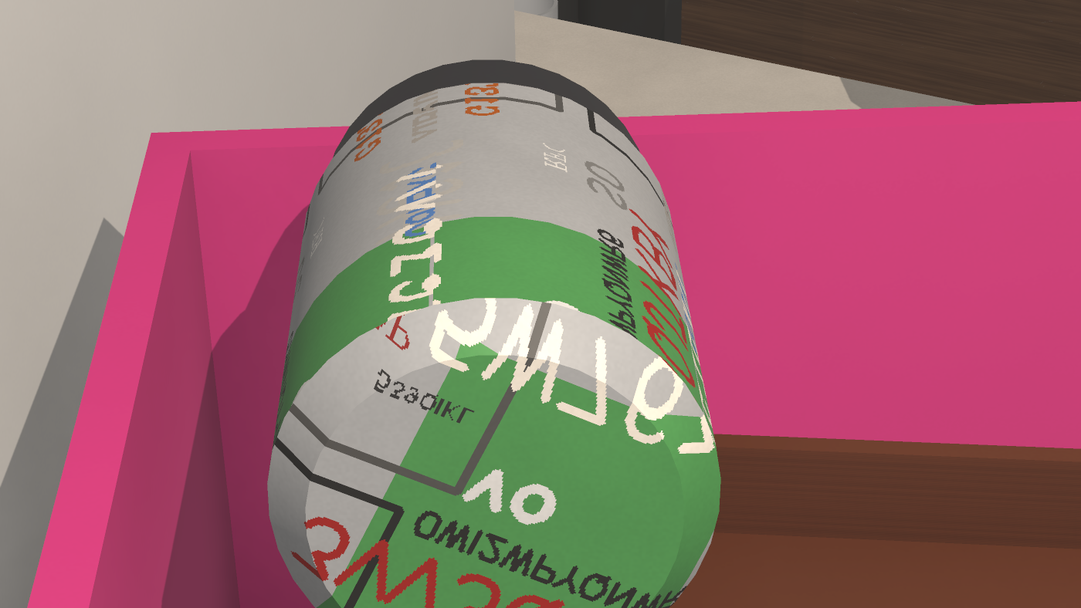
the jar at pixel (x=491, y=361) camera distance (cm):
31.1
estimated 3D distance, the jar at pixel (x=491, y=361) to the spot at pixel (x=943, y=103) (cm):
44.9
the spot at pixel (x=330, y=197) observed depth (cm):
37.5
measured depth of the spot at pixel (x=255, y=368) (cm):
46.2
